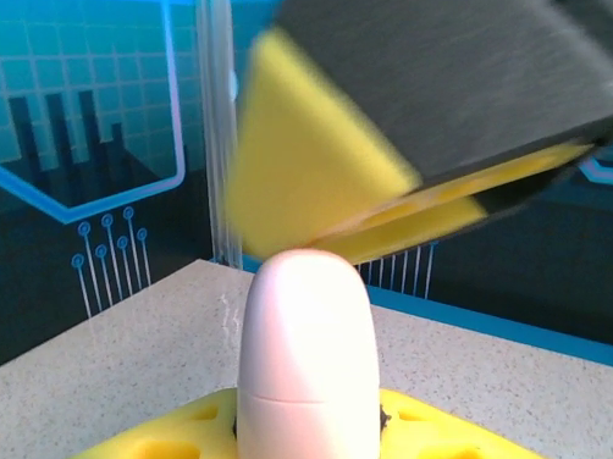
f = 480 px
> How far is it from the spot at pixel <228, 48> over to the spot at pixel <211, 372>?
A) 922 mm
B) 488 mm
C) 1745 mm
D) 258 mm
B) 488 mm
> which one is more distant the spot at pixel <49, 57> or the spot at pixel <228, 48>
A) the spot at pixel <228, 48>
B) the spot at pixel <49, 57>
A) the spot at pixel <228, 48>
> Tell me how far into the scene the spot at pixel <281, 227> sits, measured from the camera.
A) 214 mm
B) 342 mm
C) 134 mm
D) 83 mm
D) 83 mm
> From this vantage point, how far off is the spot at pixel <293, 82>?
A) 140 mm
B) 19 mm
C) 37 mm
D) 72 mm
D) 72 mm
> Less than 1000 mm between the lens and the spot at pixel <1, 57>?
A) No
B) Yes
B) Yes
